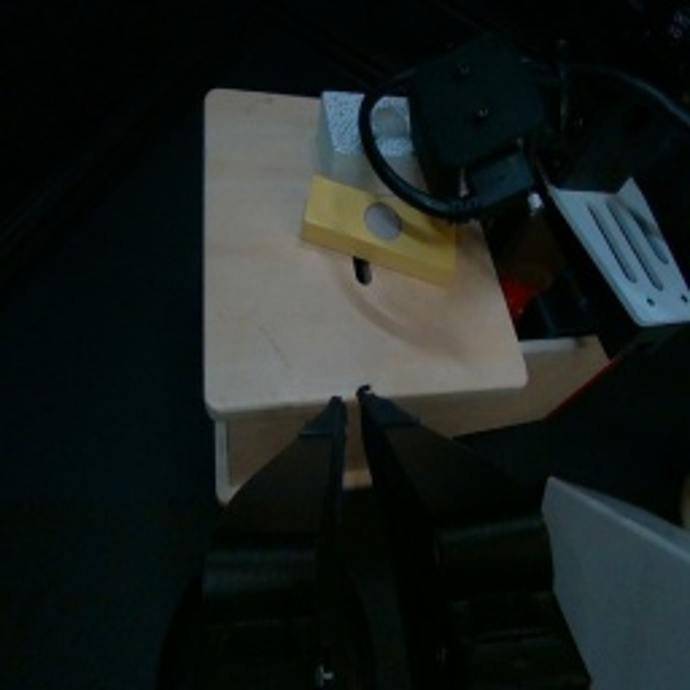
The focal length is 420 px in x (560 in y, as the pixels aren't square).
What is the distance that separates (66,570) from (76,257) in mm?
160

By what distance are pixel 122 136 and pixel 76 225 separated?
0.068 meters

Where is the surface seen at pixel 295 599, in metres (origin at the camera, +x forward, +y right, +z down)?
(0.069, -0.008, 0.031)

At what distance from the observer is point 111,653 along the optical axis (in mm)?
213

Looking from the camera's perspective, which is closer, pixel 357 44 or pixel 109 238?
pixel 109 238

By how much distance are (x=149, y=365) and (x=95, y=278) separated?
6.6cm

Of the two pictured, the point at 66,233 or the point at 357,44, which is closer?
the point at 66,233

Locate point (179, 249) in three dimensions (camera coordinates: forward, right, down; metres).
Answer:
(0.314, -0.125, -0.055)

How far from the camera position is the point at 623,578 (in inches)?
7.50

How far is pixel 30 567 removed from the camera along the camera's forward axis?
0.220 metres

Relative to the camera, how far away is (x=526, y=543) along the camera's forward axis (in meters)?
0.072

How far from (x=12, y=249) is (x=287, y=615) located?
30.5 cm

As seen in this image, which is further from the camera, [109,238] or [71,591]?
[109,238]

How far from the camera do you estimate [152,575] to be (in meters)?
0.230

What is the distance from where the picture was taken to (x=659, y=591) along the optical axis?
0.173 m

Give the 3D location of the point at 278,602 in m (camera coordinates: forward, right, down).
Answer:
(0.069, -0.011, 0.031)

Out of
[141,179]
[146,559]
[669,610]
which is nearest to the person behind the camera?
[669,610]

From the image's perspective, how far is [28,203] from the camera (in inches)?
11.45

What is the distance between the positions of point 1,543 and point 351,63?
0.417 m

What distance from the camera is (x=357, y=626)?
0.786ft

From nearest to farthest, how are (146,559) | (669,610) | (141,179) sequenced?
(669,610) < (146,559) < (141,179)

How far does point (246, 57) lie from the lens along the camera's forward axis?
418 mm

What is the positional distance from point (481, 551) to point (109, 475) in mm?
239
